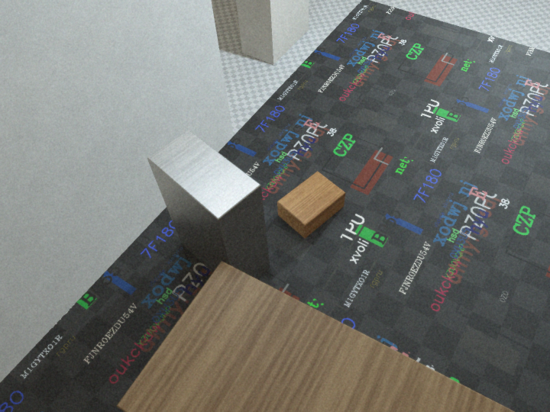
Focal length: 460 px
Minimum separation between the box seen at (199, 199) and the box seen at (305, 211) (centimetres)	5
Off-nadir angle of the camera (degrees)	36
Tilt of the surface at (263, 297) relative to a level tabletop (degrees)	0
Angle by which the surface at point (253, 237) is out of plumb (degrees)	0
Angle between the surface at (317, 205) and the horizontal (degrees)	0
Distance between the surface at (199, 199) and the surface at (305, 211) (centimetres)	16
